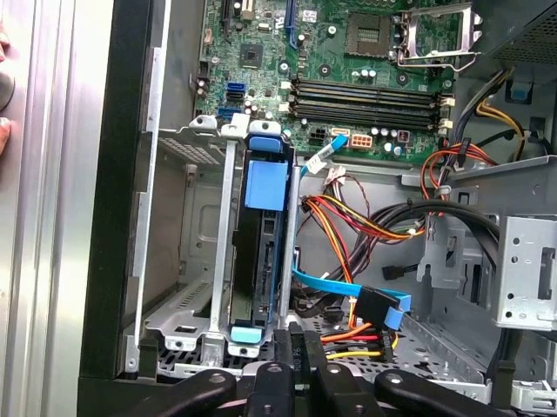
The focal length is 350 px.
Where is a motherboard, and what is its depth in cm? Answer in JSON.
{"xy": [310, 65], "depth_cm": 32.9}
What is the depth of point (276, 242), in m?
0.20
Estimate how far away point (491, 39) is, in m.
0.29
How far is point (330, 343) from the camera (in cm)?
16.6
